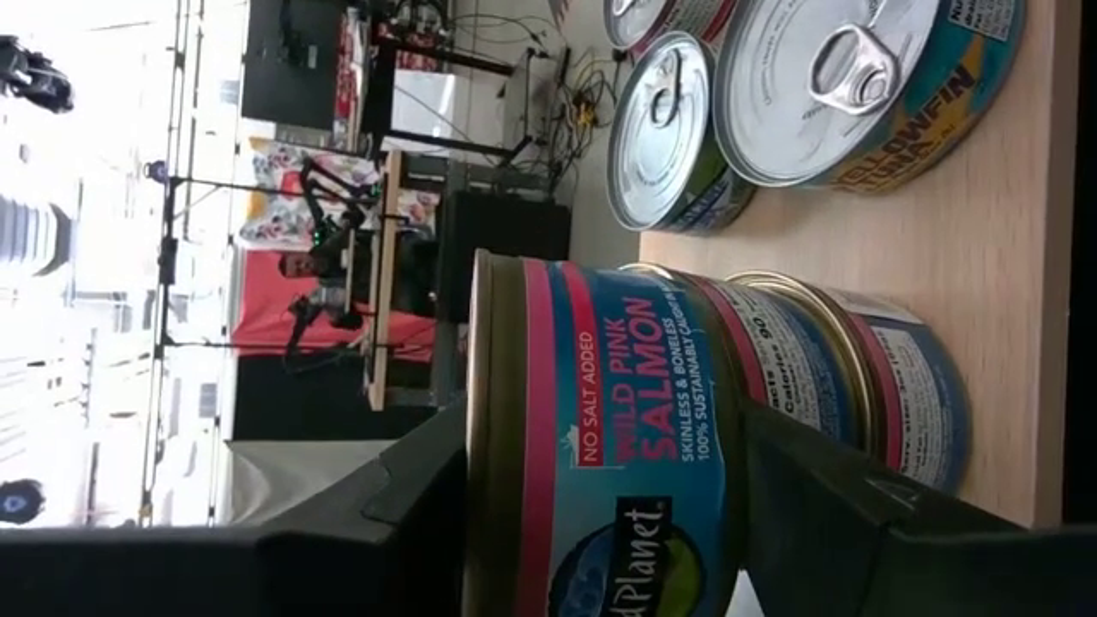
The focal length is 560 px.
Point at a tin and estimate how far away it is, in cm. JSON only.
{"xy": [919, 429], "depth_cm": 13.7}
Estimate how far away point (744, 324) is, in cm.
12.3
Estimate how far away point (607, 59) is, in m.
2.355
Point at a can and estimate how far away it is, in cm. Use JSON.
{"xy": [859, 83], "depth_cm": 15.2}
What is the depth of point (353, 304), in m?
2.756
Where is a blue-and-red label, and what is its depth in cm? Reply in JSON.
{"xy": [626, 496], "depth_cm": 8.1}
